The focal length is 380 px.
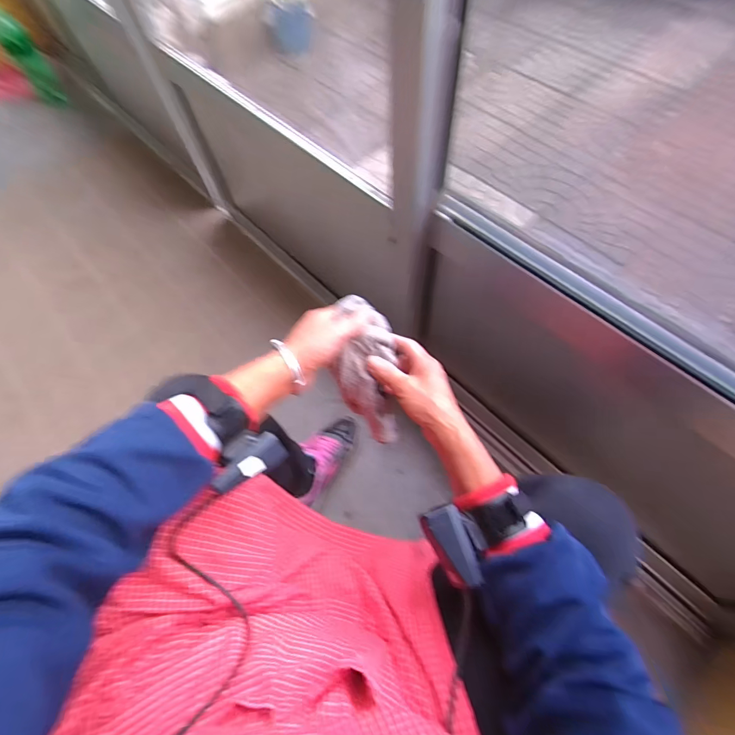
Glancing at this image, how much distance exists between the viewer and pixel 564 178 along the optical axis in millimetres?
1573

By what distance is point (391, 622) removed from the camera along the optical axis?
1.359 feet

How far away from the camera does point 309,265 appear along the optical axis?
100.4cm

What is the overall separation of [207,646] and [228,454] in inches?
6.64

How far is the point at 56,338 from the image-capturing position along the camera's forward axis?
1.010 m

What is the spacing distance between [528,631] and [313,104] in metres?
2.598

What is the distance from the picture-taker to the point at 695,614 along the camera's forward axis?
2.254 feet

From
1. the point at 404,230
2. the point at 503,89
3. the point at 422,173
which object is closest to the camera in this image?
the point at 422,173

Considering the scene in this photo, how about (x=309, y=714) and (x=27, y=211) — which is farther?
(x=27, y=211)

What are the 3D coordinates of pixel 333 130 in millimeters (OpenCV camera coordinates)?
(-199, -1385, 2231)

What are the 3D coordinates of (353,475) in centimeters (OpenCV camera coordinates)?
(-3.0, 23.8, 83.6)

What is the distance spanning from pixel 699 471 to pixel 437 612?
1.368 feet

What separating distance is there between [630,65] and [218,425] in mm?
2697

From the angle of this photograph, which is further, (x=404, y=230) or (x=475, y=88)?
(x=475, y=88)

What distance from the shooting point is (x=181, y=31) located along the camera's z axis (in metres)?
1.875

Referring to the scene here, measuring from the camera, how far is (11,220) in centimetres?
117.1

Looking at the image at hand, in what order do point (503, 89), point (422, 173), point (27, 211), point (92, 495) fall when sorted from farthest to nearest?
point (503, 89) → point (27, 211) → point (422, 173) → point (92, 495)

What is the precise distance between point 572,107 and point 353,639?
2302 mm

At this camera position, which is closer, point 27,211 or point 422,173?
point 422,173

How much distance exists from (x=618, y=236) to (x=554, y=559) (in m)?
1.484

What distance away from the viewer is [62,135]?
1397mm

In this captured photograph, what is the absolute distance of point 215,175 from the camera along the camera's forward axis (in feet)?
3.430

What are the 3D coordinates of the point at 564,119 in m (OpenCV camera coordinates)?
(0.955, -1.203, 1.853)
